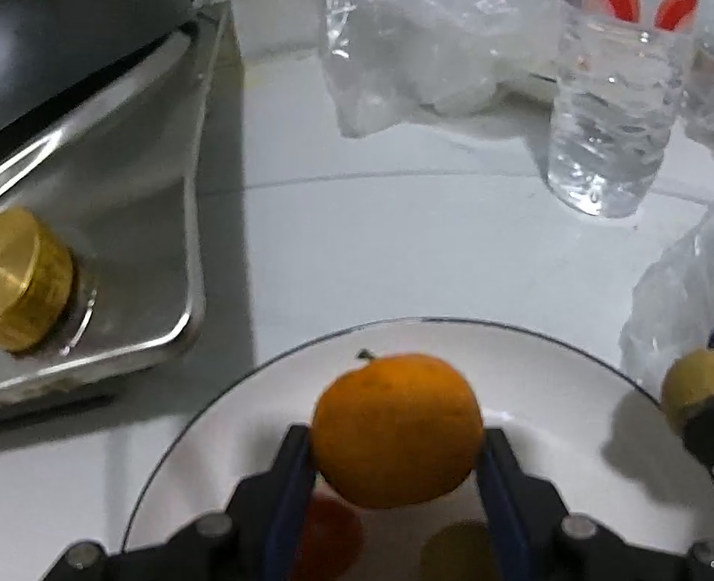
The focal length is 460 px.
Operator: whats closer to the camera the spot at pixel x=494, y=496 or the spot at pixel x=346, y=309
Robot: spot at pixel x=494, y=496
Operator: whats closer to the camera the spot at pixel x=280, y=280 or the spot at pixel x=445, y=322
Robot: spot at pixel x=445, y=322
Operator: whats closer to the camera the spot at pixel x=665, y=334 or the spot at pixel x=511, y=277
Robot: spot at pixel x=665, y=334
Operator: Give an estimate of the distance between the spot at pixel x=665, y=334 and the spot at pixel x=346, y=309. Give it in cm.
Robot: 13.7
Operator: How far is the spot at pixel x=179, y=151 from where the picture was taken (cm)?
Robot: 15.2
